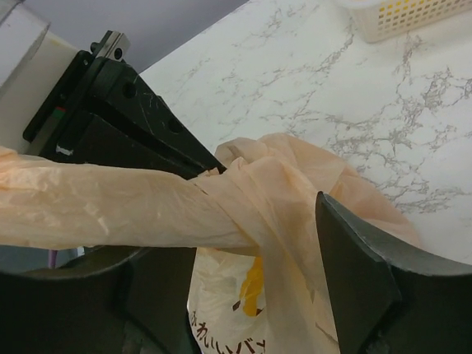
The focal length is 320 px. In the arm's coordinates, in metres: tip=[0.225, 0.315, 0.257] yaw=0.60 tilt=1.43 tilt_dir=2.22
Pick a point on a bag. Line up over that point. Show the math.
Bag: at (100, 210)
Going straight down, the gripper lands at: (330, 290)
Error right in the image ≈ -0.021 m
Error up in the image ≈ -0.028 m (as if seen from straight overhead; perspective puts the point's pixel above the landing spot)
Image right, in the arm's axes = (cos(yaw), sin(yaw)) = (cos(0.60), sin(0.60)) = (0.825, 0.565)
Image up, in the arm's axes = (-sin(yaw), cos(yaw)) = (-0.565, 0.825)
Move = error right × image right + error up × image up = -0.021 × (0.825, 0.565) + (-0.028) × (-0.565, 0.825) = (-0.002, -0.035) m
Goal = tip + move = (0.225, 0.315) + (-0.002, -0.035) = (0.223, 0.280) m
Length of the move = √((-0.002)² + (-0.035)²) = 0.035 m
Lined up before the move (within 0.02 m)? 0.035 ≥ 0.02, so no
